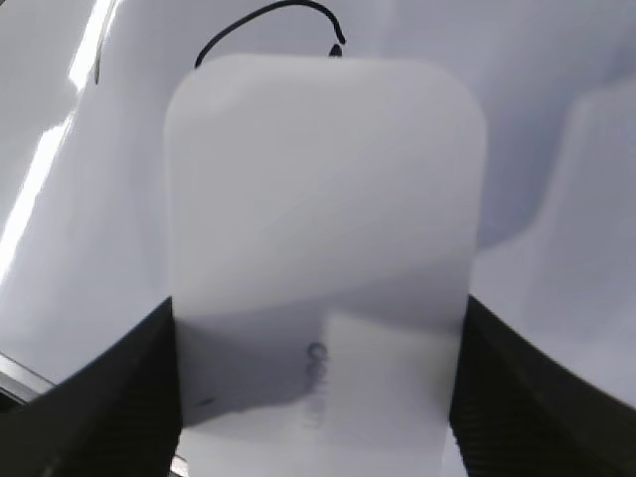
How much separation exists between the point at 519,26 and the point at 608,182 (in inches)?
2.98

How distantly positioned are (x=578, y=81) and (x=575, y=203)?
0.167ft

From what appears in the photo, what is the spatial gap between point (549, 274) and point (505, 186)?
0.05 meters

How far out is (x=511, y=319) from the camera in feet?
0.76

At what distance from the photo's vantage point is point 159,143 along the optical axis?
0.779ft

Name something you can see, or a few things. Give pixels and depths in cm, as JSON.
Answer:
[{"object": "eraser", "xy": [323, 229], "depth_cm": 10.4}]

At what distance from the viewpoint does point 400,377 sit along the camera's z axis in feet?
0.37

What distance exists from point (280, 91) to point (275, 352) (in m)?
0.06

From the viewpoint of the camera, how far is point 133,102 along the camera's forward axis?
0.23m

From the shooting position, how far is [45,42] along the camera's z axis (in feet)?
0.77

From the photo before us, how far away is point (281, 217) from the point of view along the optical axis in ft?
0.34

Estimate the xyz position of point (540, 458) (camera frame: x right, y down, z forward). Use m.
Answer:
(0.031, 0.034, 0.070)

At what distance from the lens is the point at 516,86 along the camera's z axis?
205 millimetres

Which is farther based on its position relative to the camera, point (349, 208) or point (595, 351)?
point (595, 351)

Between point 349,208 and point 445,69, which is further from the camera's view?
point 445,69

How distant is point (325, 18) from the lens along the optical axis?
0.21 metres

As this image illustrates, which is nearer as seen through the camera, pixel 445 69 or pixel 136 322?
pixel 445 69

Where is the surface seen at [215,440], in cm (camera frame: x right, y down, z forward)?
(-2.5, 5.3, 11.7)
